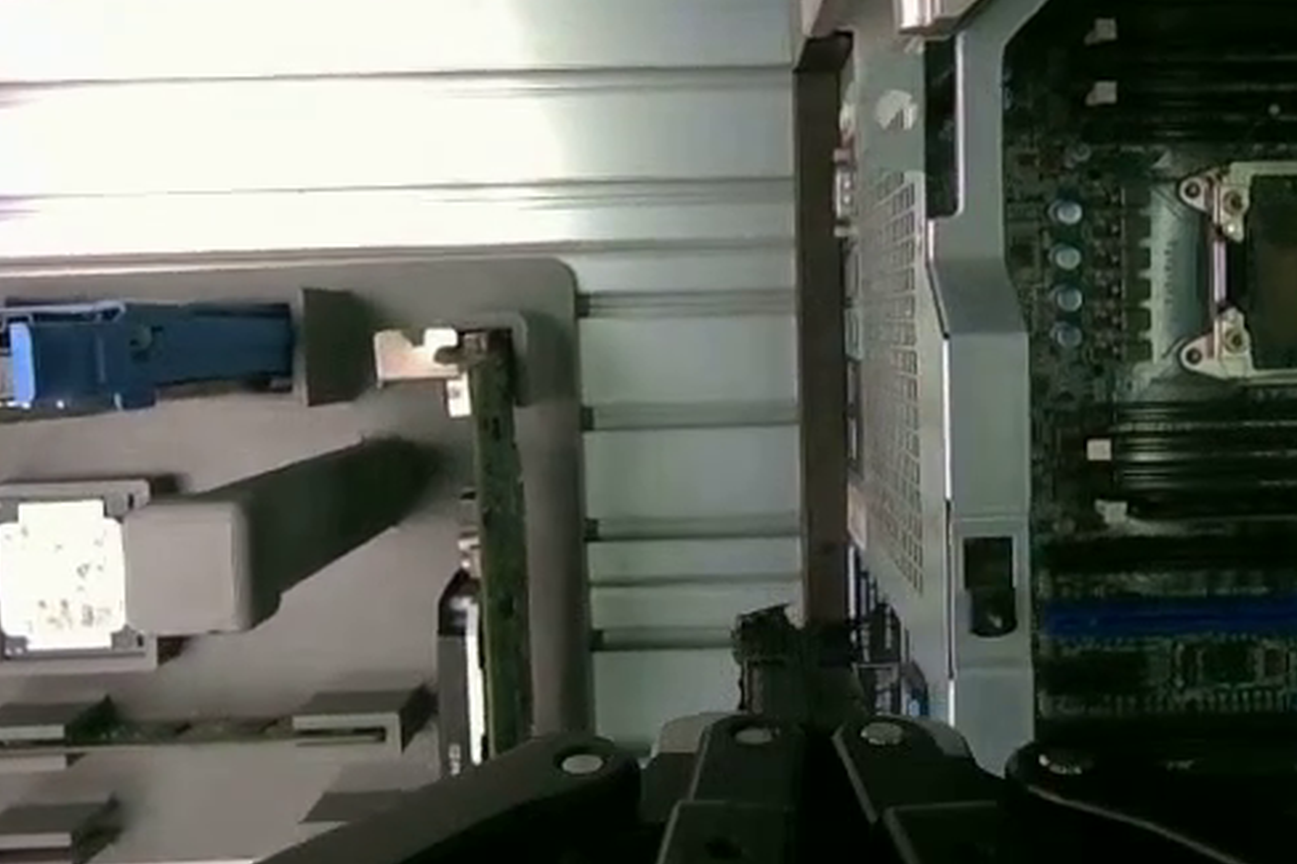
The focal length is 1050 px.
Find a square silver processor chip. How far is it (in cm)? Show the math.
Position in the image: (59, 564)
Edge pixels: (56, 502), (63, 651)
Apparent span = sqrt((63 - 56)^2 + (651 - 502)^2) = 149 px
Actual span: about 5.1 cm
Distance from the camera = focal length * actual span / apparent span = 1050 * 5.1 / 149 = 35.9 cm
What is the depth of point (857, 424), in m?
0.329
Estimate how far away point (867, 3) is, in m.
0.298
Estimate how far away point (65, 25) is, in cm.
36.6
